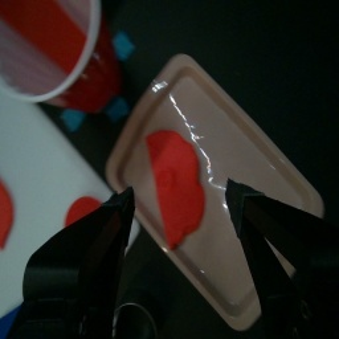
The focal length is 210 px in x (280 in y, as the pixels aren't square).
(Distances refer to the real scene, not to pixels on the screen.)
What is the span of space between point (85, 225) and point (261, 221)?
83 mm

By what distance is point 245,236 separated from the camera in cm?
12.0

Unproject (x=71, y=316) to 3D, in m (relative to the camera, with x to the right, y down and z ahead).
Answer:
(-0.032, 0.036, 0.067)

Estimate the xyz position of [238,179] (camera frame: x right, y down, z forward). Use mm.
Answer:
(92, 9, 273)

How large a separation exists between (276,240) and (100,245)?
76mm

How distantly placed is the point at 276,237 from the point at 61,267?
85mm

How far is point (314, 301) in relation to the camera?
69mm

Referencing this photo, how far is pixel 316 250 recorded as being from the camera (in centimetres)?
7.1

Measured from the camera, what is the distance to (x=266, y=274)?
0.106m

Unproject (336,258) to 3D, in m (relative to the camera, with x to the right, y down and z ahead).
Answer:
(0.058, 0.023, 0.071)

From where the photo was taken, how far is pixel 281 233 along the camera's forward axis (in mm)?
85

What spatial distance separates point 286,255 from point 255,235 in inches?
1.44

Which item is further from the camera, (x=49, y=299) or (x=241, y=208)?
(x=241, y=208)

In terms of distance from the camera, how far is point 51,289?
0.229ft

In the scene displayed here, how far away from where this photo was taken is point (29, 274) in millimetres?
70

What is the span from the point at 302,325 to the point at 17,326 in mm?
98

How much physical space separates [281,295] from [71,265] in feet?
0.314

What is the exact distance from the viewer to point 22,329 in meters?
0.065

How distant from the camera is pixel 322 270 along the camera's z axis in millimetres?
70
